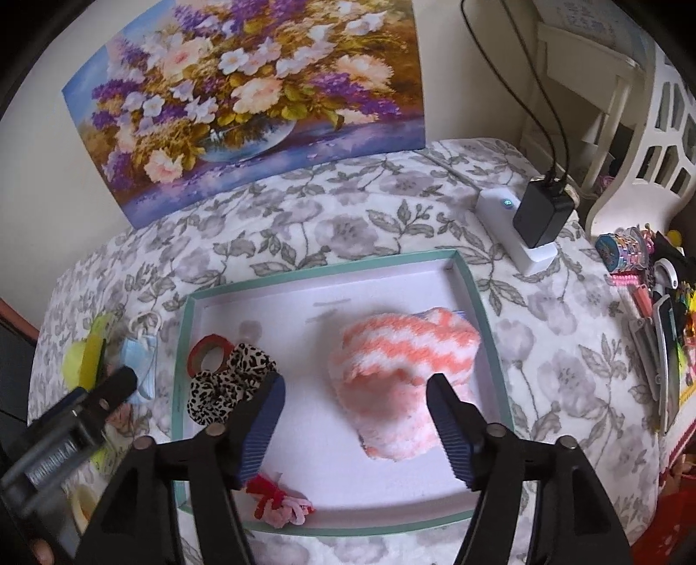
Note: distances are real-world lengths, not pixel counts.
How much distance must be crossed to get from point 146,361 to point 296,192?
1.018ft

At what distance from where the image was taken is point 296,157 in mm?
374

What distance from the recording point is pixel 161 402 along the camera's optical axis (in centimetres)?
23.7

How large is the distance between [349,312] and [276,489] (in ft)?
0.579

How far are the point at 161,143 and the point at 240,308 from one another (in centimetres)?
33.5

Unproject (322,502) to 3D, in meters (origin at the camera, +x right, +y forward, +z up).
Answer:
(-0.025, 0.178, -0.164)

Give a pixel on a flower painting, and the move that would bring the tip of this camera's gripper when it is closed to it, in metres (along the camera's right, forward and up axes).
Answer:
[252,96], offset (-0.146, 0.149, 0.341)

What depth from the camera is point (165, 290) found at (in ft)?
1.022

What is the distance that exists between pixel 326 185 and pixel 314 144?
82 mm

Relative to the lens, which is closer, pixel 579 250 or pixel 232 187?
pixel 579 250

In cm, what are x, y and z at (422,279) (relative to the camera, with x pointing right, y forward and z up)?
(7.0, 26.3, 2.7)

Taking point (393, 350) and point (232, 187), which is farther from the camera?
point (232, 187)

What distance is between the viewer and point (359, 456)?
194mm

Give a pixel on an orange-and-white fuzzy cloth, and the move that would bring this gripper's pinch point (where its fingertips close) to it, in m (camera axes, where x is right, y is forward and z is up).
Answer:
(405, 361), offset (0.027, 0.013, 0.006)

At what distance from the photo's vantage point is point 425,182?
33.5cm

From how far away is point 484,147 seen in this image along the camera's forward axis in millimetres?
375

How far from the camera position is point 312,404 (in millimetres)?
220

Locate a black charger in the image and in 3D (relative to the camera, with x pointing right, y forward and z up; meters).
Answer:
[535,217], at (0.179, 0.207, 0.086)

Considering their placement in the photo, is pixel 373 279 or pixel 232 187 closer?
pixel 373 279

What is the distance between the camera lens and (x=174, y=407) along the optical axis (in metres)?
0.206
